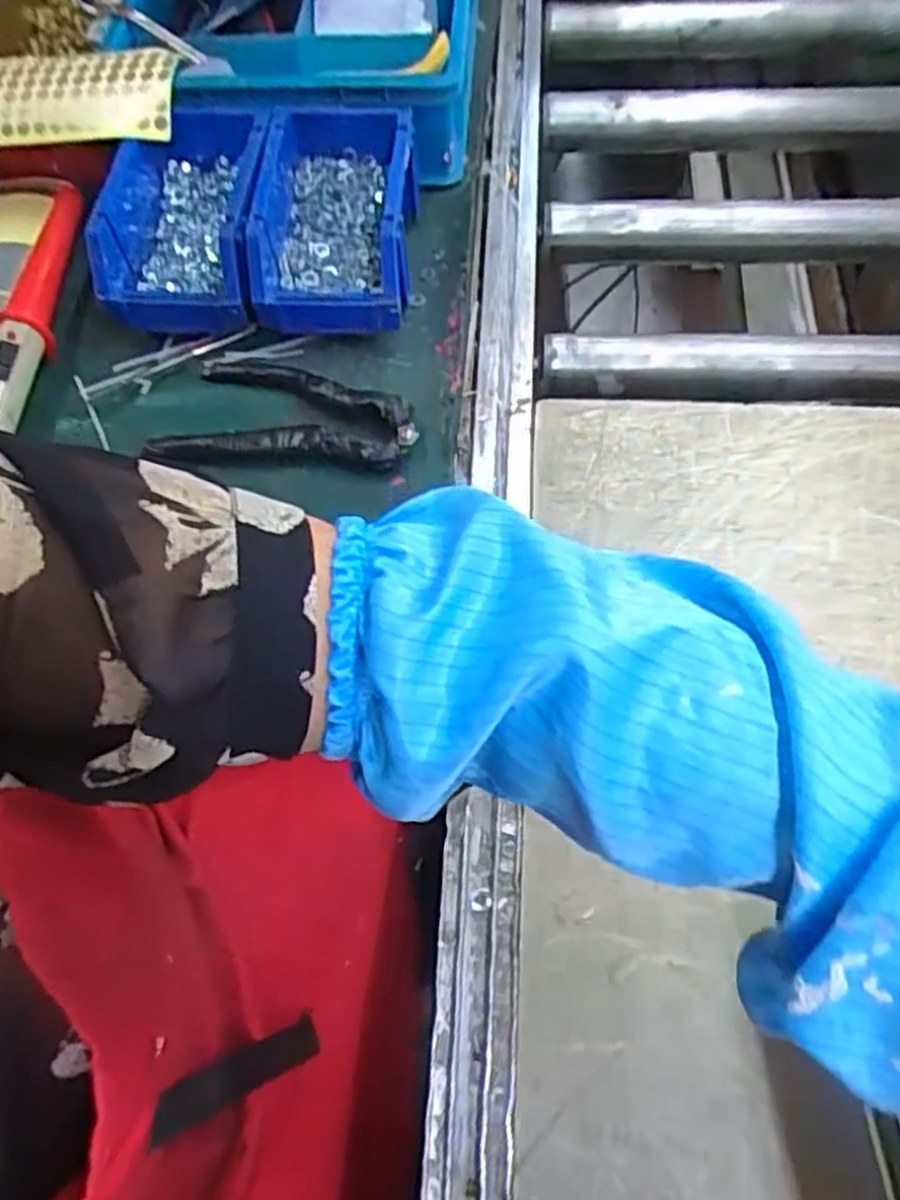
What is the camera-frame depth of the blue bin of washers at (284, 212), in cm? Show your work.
Opposite edges: (331, 109), (331, 334)
Actual size across the line of sight ≈ 16.0 cm
Apparent size = 334 − 109 = 225 px
Focal length ≈ 800 px
Depth = focal length × actual size / apparent size = 800 × 16.0 / 225 = 56.9 cm
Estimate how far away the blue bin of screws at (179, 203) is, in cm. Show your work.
Opposite edges: (178, 105), (178, 335)
Actual size across the line of sight ≈ 16.7 cm
Apparent size = 335 − 105 = 230 px
Depth = focal length × actual size / apparent size = 800 × 16.7 / 230 = 58.1 cm
